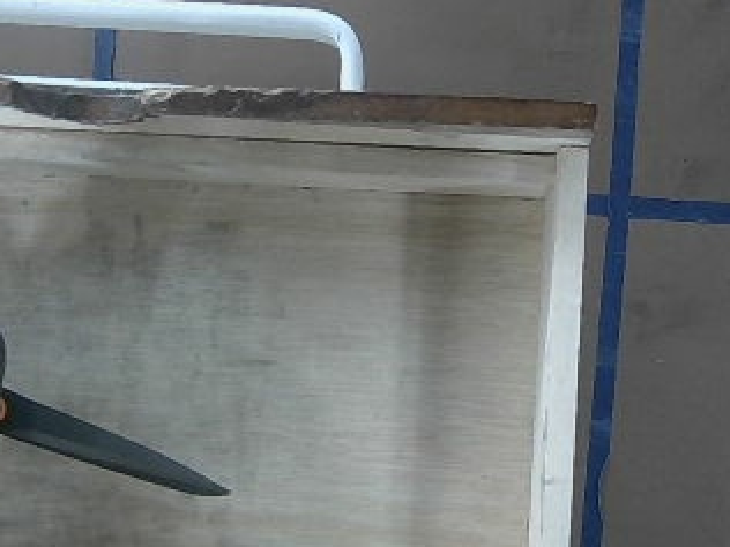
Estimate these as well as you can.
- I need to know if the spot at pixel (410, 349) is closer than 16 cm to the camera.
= No.
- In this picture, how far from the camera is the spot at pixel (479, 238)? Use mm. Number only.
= 389
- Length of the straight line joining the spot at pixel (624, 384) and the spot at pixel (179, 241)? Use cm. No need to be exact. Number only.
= 22
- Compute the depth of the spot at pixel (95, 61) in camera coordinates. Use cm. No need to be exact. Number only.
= 51
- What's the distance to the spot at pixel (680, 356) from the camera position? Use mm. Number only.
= 489
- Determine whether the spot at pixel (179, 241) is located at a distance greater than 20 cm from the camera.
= Yes.
